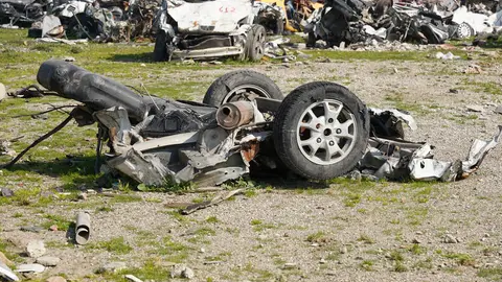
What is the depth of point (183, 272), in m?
10.007
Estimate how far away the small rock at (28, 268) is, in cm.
1005.0
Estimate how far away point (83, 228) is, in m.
11.275
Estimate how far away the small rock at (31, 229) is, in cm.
1172.6
